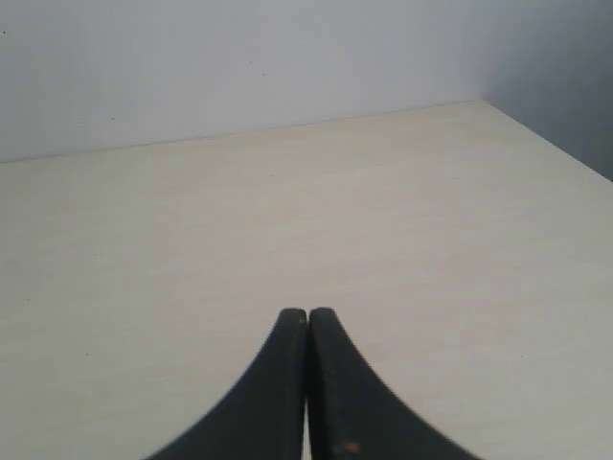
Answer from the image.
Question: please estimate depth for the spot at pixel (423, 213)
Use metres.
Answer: Estimated at 0.472 metres.

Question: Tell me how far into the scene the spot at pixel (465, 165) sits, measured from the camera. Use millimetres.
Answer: That's 550 millimetres.

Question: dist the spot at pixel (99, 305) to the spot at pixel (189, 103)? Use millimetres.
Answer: Approximately 323 millimetres.

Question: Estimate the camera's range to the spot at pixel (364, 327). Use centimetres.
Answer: 35.2 centimetres, roughly.

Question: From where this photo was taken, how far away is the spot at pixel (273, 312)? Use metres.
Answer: Close to 0.370 metres.

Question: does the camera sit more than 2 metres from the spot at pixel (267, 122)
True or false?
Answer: false

